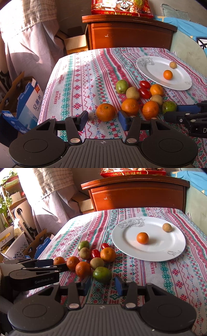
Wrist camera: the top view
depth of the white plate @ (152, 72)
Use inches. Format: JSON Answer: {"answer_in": 10.4}
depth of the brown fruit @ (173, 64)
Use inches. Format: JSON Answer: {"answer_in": 10.7}
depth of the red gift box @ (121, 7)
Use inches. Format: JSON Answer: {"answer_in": 16.5}
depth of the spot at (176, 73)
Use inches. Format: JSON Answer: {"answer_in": 10.3}
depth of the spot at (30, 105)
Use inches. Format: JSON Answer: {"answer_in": 13.4}
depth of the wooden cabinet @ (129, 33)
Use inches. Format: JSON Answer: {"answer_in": 14.5}
